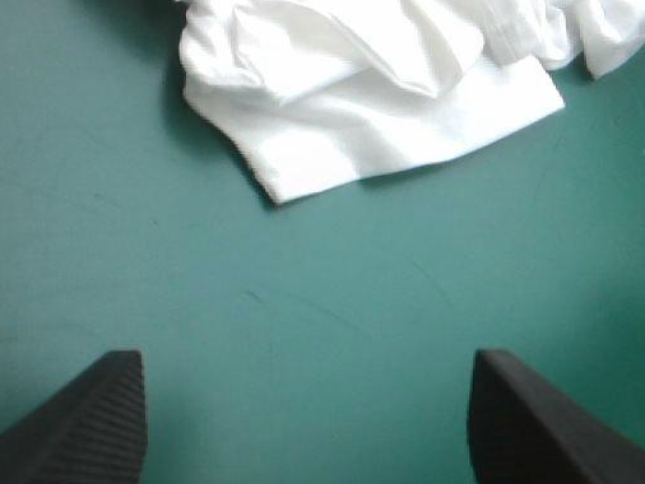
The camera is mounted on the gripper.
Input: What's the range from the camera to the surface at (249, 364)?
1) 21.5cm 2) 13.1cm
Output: 1
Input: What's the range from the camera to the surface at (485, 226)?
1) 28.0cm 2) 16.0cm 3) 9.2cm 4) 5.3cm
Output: 1
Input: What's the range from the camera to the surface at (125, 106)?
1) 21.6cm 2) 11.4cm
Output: 1
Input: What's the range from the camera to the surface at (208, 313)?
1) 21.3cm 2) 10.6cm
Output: 1
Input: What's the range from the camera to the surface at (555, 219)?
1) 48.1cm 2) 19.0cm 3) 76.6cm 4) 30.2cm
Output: 4
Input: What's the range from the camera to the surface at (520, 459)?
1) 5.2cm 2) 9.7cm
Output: 2
